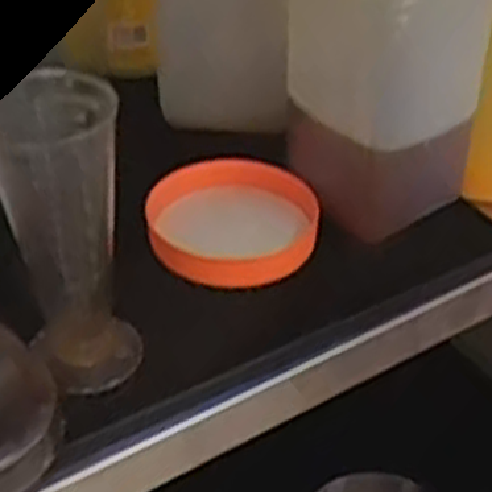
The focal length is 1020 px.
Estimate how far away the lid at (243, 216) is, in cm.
51.2
